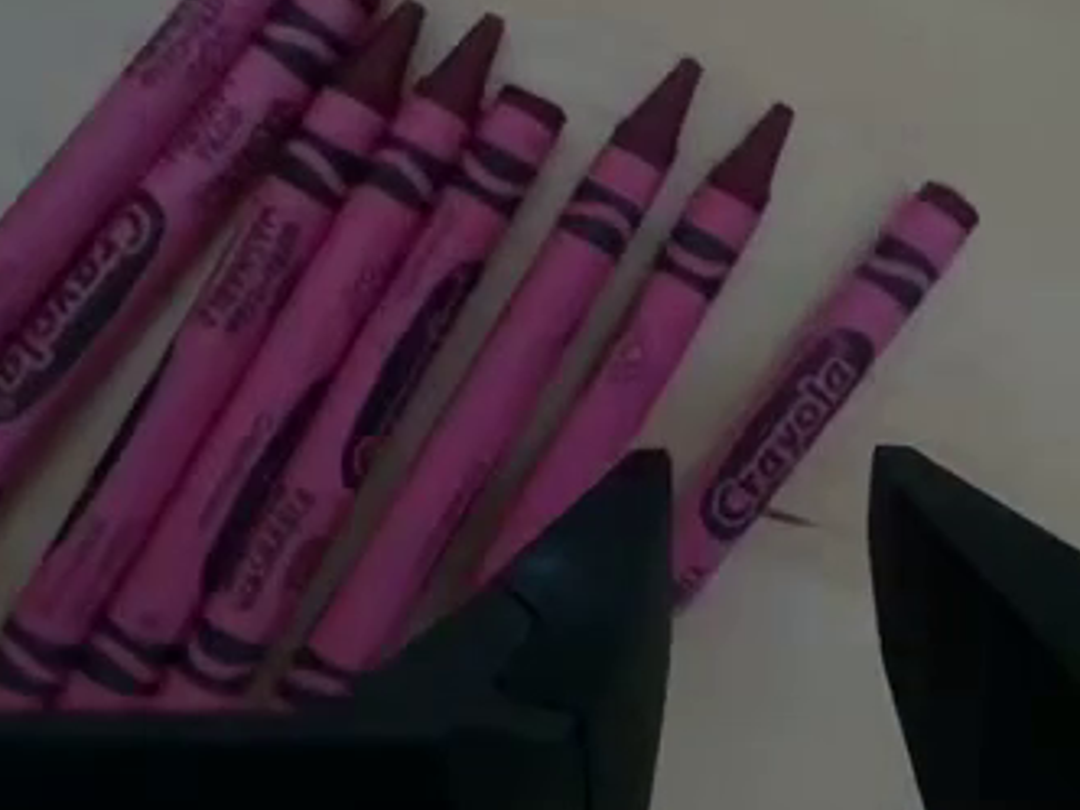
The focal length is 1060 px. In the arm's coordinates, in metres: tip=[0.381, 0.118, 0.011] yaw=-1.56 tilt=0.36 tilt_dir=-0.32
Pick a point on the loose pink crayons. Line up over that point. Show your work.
Loose pink crayons: at (382, 372)
Going straight down, the gripper lands at: (750, 449)
Error right in the picture ≈ -0.042 m
Error up in the picture ≈ 0.009 m
Picture right, in the arm's axes = (cos(yaw), sin(yaw)) = (cos(-1.56), sin(-1.56)) = (0.011, -1.000)
Picture up, in the arm's axes = (-sin(yaw), cos(yaw)) = (1.000, 0.011)
Move = error right × picture right + error up × picture up = -0.042 × (0.011, -1.000) + 0.009 × (1.000, 0.011) = (0.009, 0.042) m
New position = tip + move = (0.381, 0.118) + (0.009, 0.042) = (0.390, 0.160) m
Distance to move = √(0.009² + 0.042²) = 0.043 m
Lined up before the move (within 0.02 m)? 0.043 ≥ 0.02, so no
